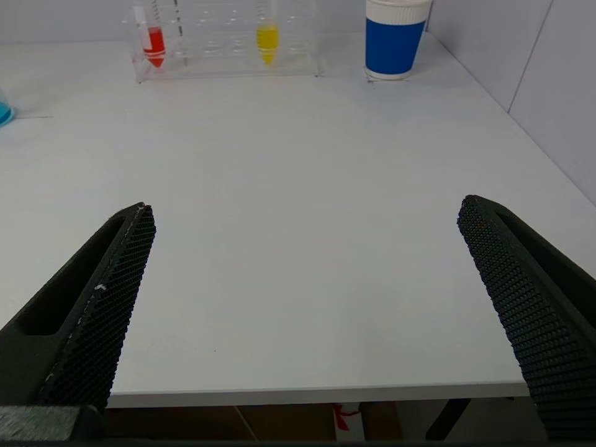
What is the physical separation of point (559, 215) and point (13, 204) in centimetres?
44.1

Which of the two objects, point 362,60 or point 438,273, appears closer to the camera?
point 438,273

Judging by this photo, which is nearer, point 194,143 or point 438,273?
point 438,273

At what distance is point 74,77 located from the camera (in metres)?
0.52

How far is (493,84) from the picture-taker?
0.47 meters

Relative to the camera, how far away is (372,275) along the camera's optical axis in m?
0.27

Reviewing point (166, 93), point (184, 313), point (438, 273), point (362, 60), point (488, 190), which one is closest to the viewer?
point (184, 313)

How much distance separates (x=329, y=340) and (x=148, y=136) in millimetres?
287

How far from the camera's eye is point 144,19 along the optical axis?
475 millimetres

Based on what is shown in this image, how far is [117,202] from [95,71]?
309mm

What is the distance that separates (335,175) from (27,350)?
30.7 cm

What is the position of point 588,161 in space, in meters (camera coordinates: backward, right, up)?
(-0.338, 0.234, 0.050)

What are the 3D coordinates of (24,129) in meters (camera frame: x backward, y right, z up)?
(-0.418, -0.295, 0.101)

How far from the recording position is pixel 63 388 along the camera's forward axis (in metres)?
0.07

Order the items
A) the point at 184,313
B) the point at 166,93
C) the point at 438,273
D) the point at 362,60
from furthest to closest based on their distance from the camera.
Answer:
1. the point at 362,60
2. the point at 166,93
3. the point at 438,273
4. the point at 184,313

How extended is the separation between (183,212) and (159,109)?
0.619 feet

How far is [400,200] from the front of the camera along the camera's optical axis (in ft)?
1.10

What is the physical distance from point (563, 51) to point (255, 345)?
36.1 cm

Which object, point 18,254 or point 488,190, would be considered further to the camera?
point 488,190

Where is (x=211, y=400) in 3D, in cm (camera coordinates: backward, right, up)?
(-21.7, -4.7, -9.6)

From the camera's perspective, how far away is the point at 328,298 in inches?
10.22

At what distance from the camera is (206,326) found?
24.2 cm

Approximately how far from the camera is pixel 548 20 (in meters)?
0.38
